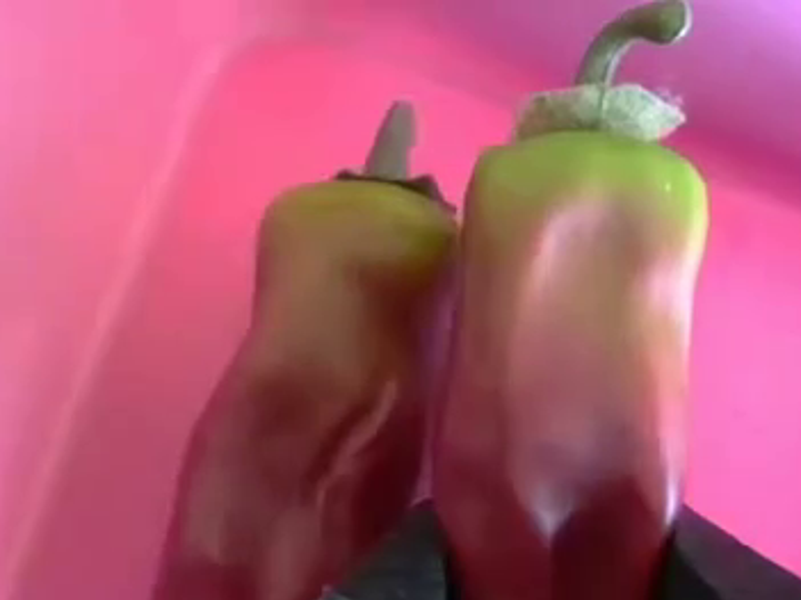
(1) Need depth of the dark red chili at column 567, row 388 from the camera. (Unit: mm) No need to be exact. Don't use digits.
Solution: eighty-four millimetres
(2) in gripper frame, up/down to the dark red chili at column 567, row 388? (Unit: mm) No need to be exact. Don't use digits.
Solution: twenty-eight millimetres up
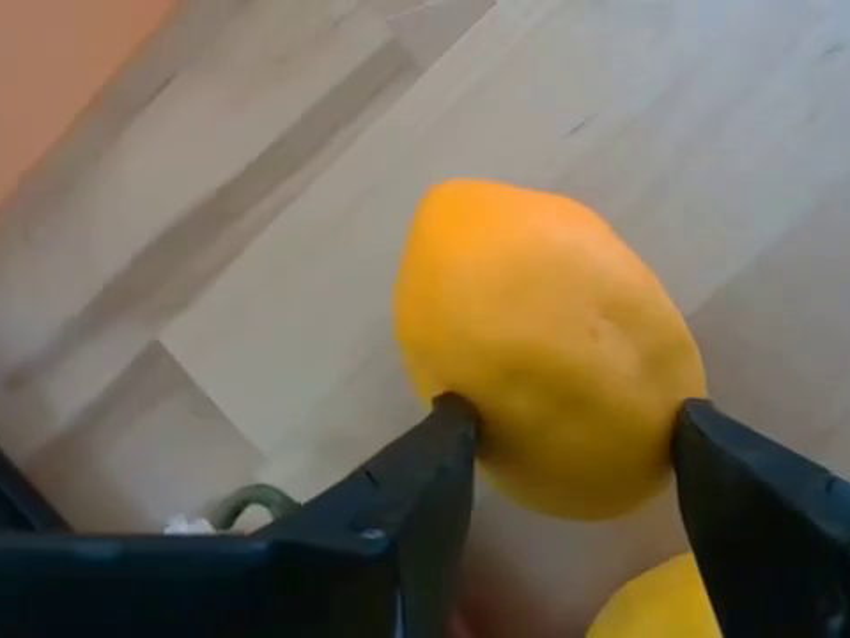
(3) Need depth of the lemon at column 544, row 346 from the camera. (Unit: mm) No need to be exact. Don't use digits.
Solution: one hundred one millimetres
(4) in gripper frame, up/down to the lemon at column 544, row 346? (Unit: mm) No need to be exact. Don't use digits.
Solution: seventeen millimetres up
